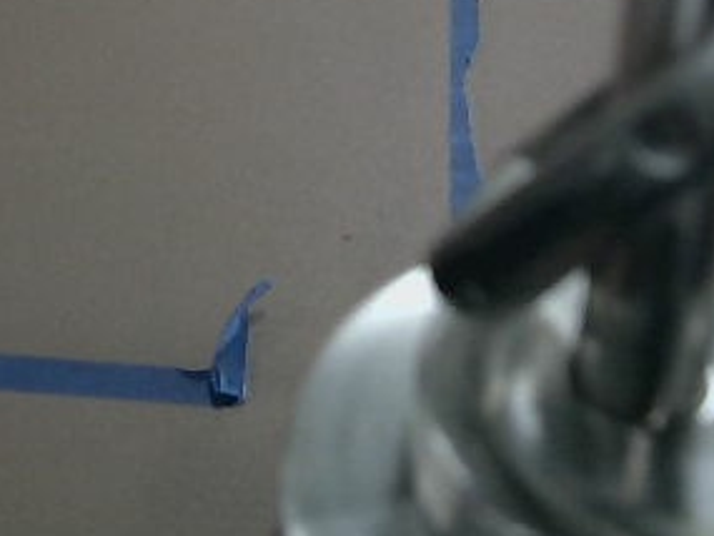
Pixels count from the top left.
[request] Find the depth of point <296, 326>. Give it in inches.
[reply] The camera is 11.7 inches from point <296, 326>.
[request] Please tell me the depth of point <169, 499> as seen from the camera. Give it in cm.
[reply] Approximately 26.3 centimetres.
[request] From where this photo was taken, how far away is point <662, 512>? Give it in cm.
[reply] Around 14.0 centimetres.
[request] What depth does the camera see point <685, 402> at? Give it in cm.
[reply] Approximately 14.9 centimetres.
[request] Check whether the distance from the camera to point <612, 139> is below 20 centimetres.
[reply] yes
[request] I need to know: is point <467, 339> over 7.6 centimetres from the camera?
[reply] yes
